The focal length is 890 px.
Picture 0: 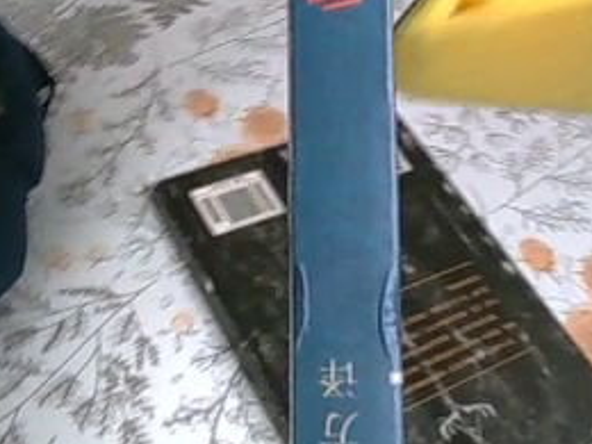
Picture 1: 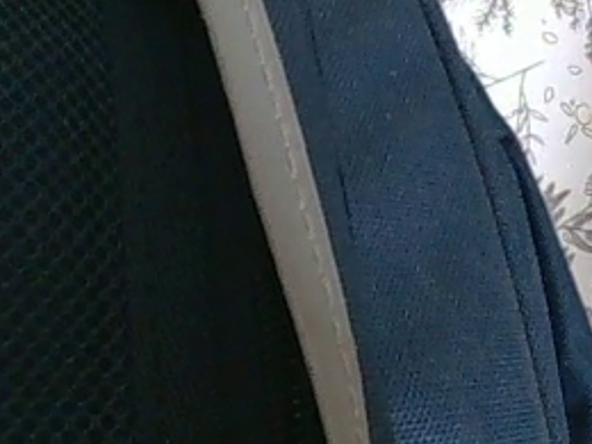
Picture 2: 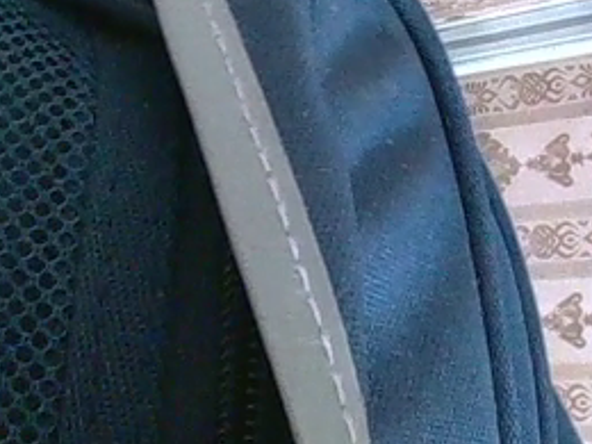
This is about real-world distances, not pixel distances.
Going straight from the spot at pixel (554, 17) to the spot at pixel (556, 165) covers 13.0 centimeters.
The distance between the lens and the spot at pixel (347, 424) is 8.0 centimeters.
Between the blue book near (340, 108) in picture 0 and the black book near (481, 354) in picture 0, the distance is 35.1 centimeters.
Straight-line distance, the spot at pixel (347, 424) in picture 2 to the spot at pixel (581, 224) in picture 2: 73.1 centimeters.
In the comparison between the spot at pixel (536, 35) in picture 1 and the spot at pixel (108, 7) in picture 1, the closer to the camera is the spot at pixel (108, 7) in picture 1.
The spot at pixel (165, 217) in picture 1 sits 10.1 centimeters from the camera.
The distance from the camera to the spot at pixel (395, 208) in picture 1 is 12.4 centimeters.
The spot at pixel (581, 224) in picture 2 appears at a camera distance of 76.8 centimeters.
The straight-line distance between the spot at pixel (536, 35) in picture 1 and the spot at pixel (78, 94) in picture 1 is 23.3 centimeters.
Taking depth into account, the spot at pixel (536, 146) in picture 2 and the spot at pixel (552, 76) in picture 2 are 6.5 centimeters apart.
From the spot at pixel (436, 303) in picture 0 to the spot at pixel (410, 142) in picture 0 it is 10.5 centimeters.
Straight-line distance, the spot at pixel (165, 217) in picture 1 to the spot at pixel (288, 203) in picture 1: 1.6 centimeters.
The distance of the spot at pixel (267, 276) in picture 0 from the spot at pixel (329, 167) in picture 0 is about 34.8 centimeters.
